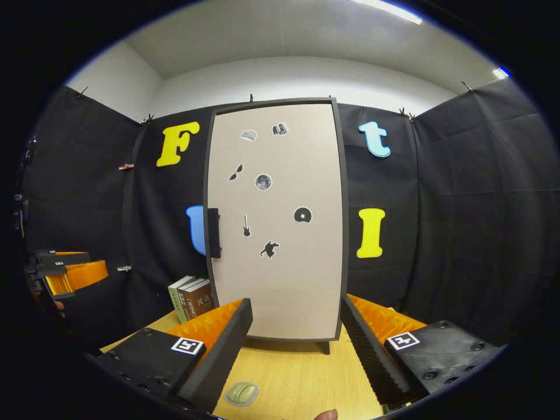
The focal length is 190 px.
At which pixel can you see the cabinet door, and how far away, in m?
(276,219), 0.417 m

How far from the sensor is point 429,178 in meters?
0.754

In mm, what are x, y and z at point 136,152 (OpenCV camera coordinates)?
(-846, -384, 806)

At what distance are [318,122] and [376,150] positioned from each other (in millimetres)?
617

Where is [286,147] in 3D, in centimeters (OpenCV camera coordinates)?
(1.3, -16.4, 40.8)

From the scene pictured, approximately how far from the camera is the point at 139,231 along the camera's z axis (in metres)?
0.820

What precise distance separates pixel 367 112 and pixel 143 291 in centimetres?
178.0

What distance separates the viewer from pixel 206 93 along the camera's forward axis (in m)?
0.959

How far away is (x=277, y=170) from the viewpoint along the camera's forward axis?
0.413 metres

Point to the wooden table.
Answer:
(295, 374)

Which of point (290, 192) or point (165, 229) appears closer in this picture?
point (290, 192)

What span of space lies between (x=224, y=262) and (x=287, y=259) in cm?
16.6

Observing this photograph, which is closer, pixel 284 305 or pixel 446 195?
pixel 284 305

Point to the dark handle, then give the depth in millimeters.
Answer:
(213, 233), 443 millimeters

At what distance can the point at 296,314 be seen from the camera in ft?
1.345

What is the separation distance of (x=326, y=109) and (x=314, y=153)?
5.85 inches

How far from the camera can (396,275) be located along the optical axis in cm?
84.2

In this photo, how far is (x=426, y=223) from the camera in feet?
2.541

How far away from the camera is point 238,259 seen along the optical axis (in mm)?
438
